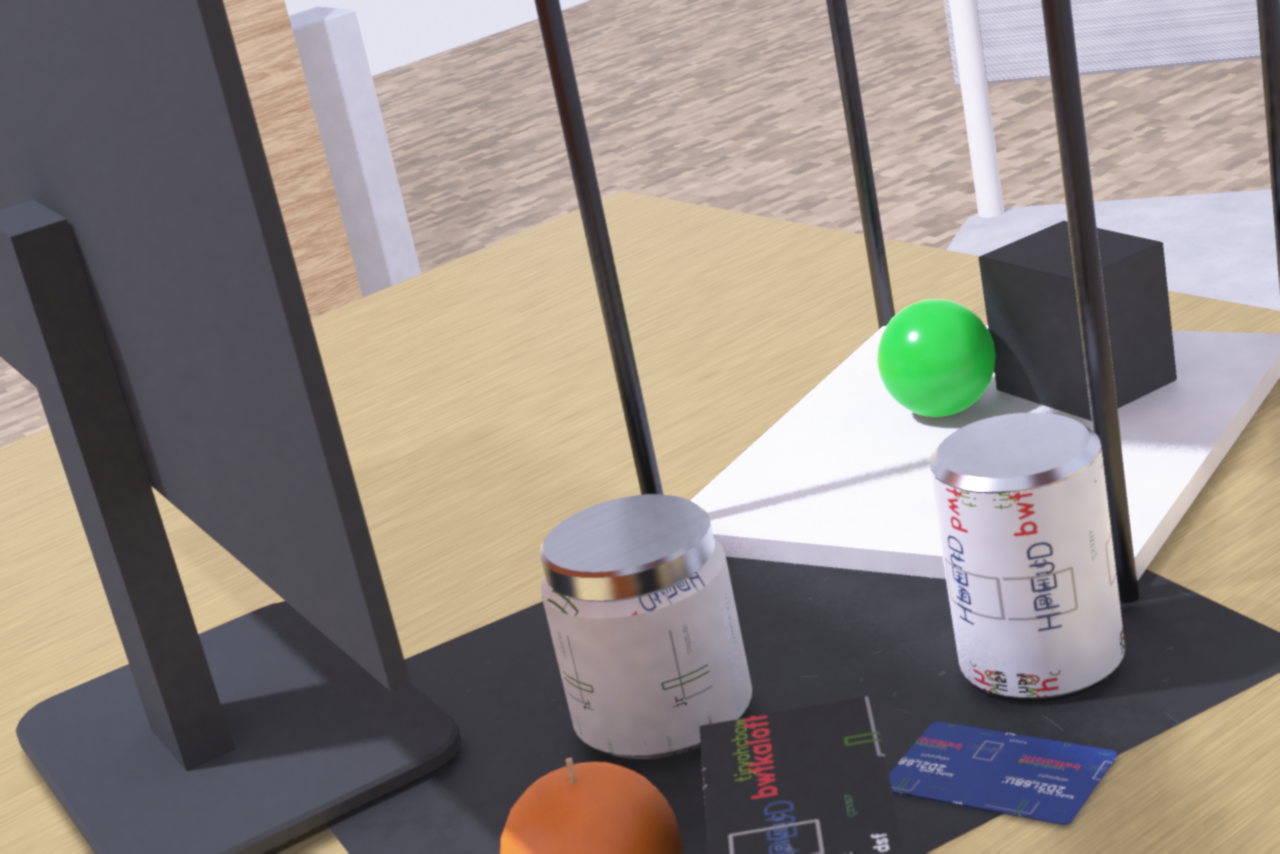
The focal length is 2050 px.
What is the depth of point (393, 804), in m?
0.928
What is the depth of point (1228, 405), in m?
1.109
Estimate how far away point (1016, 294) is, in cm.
113.8
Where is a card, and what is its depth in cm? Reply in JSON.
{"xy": [1001, 772], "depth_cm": 85.6}
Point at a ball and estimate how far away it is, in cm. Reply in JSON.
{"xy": [936, 358], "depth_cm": 112.9}
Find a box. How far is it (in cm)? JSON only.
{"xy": [1051, 322], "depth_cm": 112.1}
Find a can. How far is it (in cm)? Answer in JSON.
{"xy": [1028, 555], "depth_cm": 86.8}
